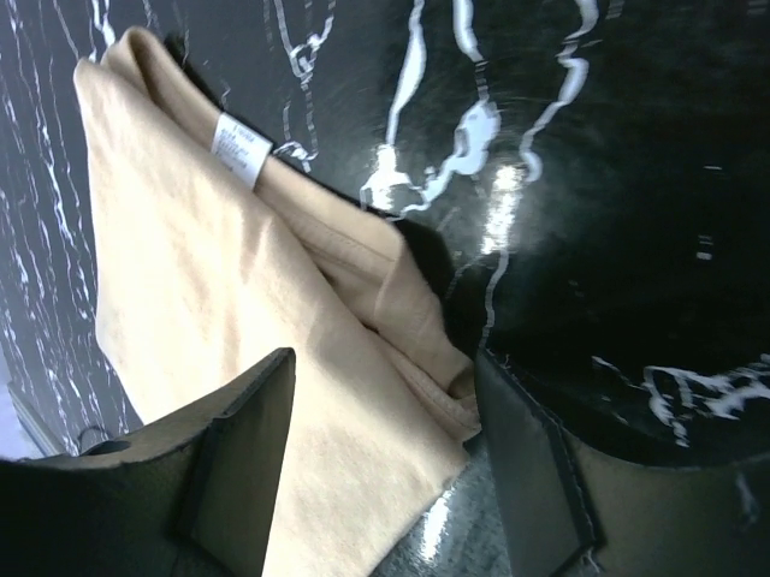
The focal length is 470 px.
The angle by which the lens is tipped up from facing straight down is 44°.
